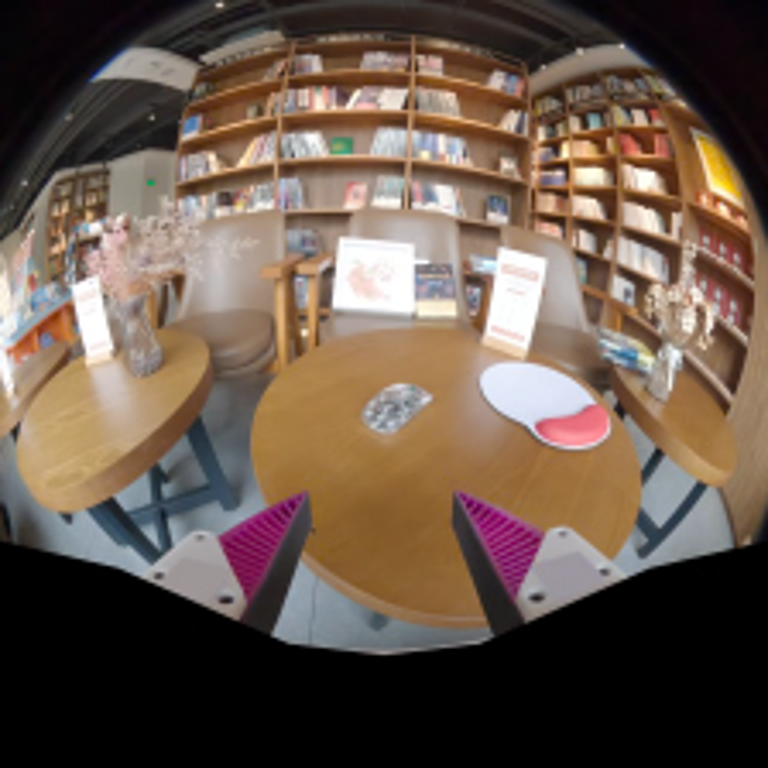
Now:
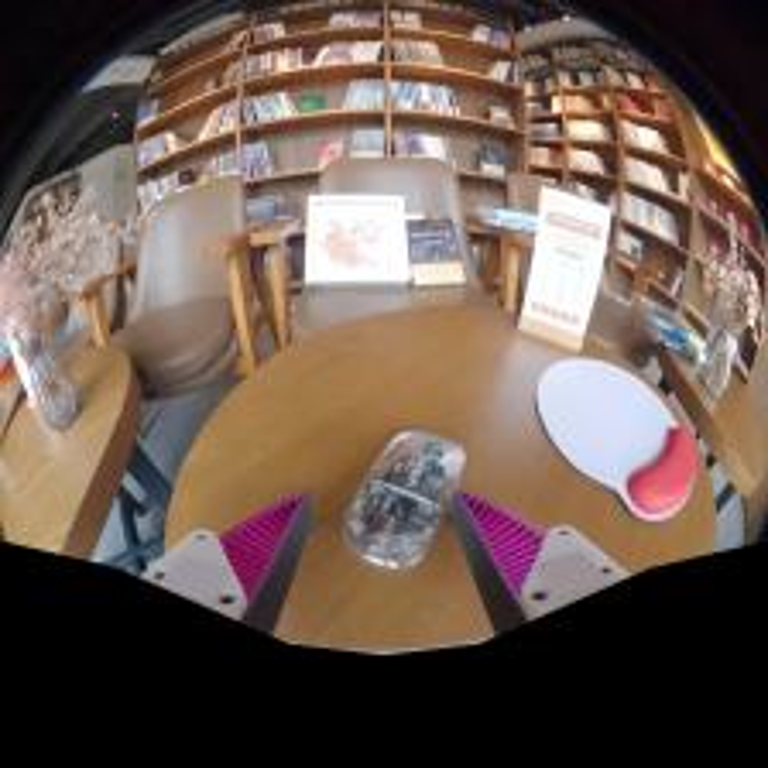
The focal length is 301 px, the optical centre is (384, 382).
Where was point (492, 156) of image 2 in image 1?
[497, 205]
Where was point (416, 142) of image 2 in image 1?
[431, 190]
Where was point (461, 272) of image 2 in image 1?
[454, 308]
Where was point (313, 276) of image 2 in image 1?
[339, 302]
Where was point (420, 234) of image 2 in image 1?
[424, 276]
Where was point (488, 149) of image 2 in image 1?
[495, 198]
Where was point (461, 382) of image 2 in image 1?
[434, 367]
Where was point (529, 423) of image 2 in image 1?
[473, 389]
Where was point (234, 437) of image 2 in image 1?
[299, 381]
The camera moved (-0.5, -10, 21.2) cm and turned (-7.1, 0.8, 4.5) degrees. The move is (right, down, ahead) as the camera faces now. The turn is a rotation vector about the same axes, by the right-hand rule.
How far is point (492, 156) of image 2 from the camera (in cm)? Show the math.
In image 1: (497, 205)
Lens distortion: too large to triangulate
Depth ~ 145.7 cm
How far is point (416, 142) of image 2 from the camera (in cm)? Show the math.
In image 1: (431, 190)
Lens distortion: too large to triangulate
Depth ~ 132.4 cm
